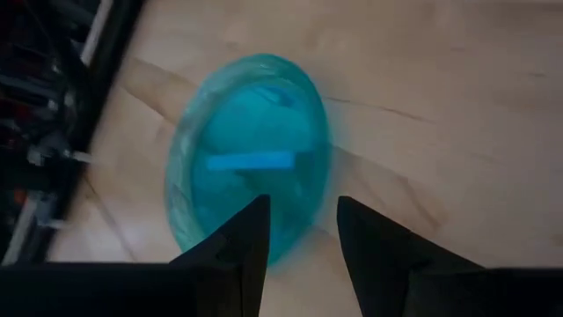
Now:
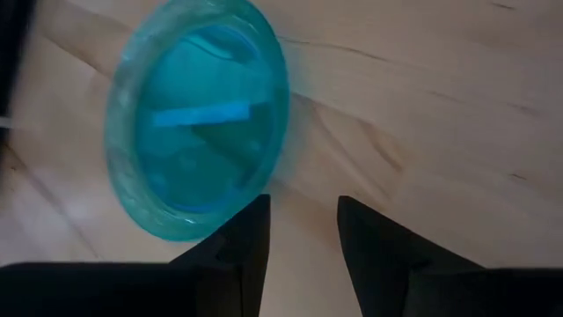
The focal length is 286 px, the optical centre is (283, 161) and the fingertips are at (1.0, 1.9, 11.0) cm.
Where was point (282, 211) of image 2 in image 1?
[316, 255]
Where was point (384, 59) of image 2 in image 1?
[420, 119]
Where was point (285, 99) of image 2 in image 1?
[327, 150]
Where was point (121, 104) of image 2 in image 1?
[182, 147]
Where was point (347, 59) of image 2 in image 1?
[384, 118]
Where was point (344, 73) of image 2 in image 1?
[382, 131]
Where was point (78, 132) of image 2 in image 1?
[143, 170]
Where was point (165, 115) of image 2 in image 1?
[219, 159]
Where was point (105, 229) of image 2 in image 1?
[155, 256]
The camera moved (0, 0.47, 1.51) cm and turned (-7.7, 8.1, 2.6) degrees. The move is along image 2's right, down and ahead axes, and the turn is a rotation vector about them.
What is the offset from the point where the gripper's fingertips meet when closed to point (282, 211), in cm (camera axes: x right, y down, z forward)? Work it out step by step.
In image 1: (316, 255)
Lens distortion: small
With the camera's turn undone = (316, 255) rotated by (7.7, -8.1, -2.6) degrees = (278, 213)
Disparity in x = 278 - 282 = -4 px, too small to triangulate
Depth ≈ 15.8 cm
Right of the camera = (x - centre x) × depth / focal length = (282 - 283) × 15.8 / 286 = -0.1 cm
Down from the camera = (y - centre y) × depth / focal length = (211 - 161) × 15.8 / 286 = 2.8 cm
From the fingertips = (right, down, depth) - fingertips = (-0.1, 2.8, 15.8) - (1.0, 1.9, 11.0) = (-1.1, 0.9, 4.8) cm
Between the fingers? no
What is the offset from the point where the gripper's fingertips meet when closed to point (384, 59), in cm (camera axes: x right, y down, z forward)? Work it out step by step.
In image 1: (420, 119)
Lens distortion: small
With the camera's turn undone = (420, 119) rotated by (7.7, -8.1, -2.6) degrees = (374, 77)
Disparity in y = 77 - 59 = 18 px
Pixels from centre = 77 - 161 = -84 px
Depth = (focal length × move down - pixels from centre × move ahead) / disparity = (286 × 0.47 - (-84) × 1.51) / 18 = (134.42 - (-126.84)) / 18 = 261.26 / 18 = 14.5 cm
Right of the camera = (x - centre x) × depth / focal length = (384 - 283) × 14.5 / 286 = 5.1 cm
Down from the camera = (y - centre y) × depth / focal length = (59 - 161) × 14.5 / 286 = -5.2 cm
From the fingertips = (right, down, depth) - fingertips = (5.1, -5.2, 14.5) - (1.0, 1.9, 11.0) = (4.1, -7.1, 3.5) cm
Between the fingers? no
